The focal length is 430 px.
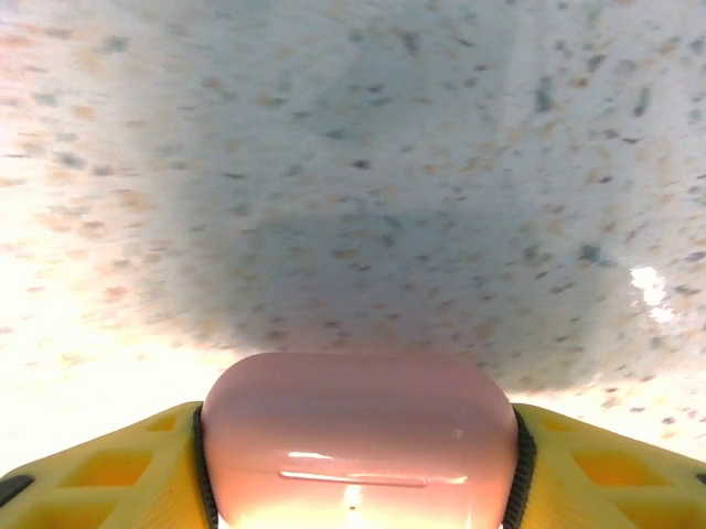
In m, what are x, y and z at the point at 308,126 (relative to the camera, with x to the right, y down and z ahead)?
(-0.009, -0.028, 0.084)

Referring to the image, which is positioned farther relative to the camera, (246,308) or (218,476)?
(246,308)

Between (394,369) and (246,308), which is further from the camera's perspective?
(246,308)

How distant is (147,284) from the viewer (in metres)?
0.105

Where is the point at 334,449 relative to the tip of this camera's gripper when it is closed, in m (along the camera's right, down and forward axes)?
(-0.005, -0.004, -0.020)

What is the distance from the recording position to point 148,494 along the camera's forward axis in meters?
0.060

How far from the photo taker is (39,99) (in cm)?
9.0

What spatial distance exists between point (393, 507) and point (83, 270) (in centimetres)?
9.0

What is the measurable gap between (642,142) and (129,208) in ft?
0.344

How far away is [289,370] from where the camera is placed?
0.079 metres

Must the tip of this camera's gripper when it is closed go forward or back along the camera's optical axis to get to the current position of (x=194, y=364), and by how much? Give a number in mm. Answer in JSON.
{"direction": "forward", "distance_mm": 20}

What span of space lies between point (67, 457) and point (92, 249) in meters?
0.053

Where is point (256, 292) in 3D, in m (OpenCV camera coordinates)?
(-0.023, 0.006, 0.101)

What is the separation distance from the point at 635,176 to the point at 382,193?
0.154ft

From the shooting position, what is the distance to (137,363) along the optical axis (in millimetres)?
116

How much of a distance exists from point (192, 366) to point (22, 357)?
0.053m

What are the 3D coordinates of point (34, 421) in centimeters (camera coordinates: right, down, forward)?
(-9.9, 4.7, 13.2)

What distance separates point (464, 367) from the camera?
0.264 feet

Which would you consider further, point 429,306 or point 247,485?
point 429,306

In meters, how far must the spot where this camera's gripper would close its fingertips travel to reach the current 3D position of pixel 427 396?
0.025

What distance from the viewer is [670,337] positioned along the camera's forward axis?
0.296 ft

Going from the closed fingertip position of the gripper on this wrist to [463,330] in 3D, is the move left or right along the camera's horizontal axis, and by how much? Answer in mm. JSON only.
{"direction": "right", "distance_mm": 23}

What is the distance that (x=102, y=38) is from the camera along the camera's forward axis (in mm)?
83

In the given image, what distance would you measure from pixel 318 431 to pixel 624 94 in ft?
0.256

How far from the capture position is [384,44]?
76 mm
